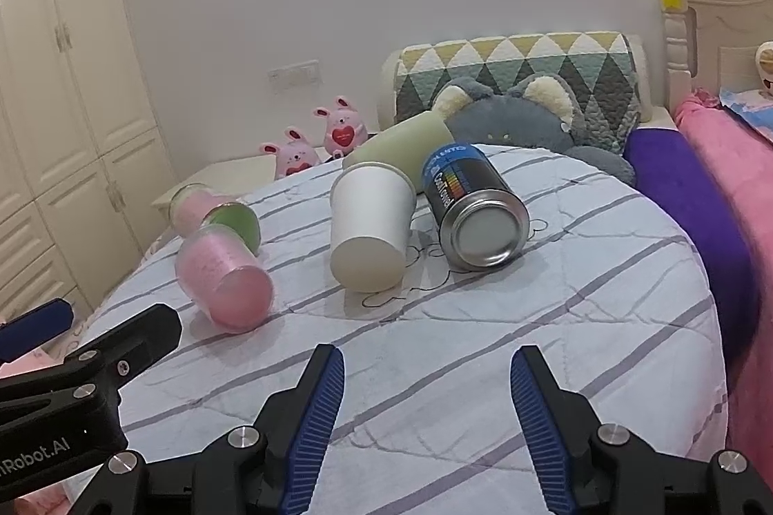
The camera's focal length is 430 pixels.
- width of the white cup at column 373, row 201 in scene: 5.7 cm
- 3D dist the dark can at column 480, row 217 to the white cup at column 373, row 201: 8.0 cm
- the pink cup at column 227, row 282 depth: 26.9 cm
